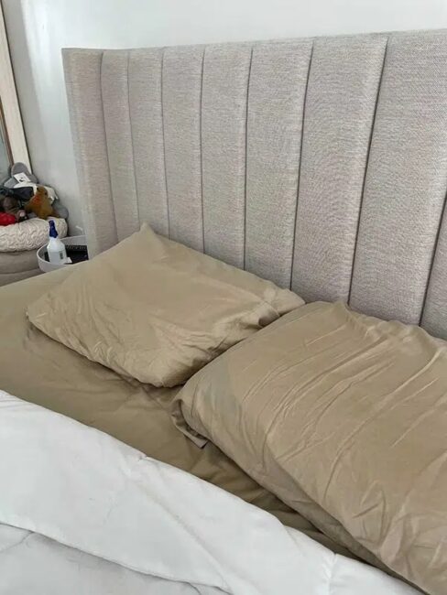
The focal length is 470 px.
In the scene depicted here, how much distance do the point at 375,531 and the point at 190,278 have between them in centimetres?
72

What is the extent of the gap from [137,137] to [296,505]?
1.22 metres

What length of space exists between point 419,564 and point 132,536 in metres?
0.38

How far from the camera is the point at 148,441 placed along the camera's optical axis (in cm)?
94

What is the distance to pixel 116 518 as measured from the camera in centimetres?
68

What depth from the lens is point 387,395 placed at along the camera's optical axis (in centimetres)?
77

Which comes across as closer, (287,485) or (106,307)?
(287,485)

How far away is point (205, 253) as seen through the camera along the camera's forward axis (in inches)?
58.1

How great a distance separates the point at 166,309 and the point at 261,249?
1.12 feet

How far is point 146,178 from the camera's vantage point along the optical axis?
1.56 meters

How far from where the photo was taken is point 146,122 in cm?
148

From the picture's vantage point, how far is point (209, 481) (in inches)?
33.4

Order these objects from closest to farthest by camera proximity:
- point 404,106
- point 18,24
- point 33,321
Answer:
point 404,106, point 33,321, point 18,24

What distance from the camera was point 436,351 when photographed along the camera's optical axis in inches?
33.9

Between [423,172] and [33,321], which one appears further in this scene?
[33,321]

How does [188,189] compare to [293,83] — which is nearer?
[293,83]

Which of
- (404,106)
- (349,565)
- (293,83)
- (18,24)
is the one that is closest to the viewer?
(349,565)

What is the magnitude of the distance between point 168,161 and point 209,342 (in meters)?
0.67

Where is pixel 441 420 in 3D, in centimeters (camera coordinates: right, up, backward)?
(33, -19, -71)

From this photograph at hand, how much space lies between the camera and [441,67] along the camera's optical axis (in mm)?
842

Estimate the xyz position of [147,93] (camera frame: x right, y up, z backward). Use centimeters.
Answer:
(-23, 62, -143)

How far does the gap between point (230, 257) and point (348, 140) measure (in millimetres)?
503

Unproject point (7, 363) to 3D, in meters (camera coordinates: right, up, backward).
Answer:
(-0.54, -0.17, -1.18)
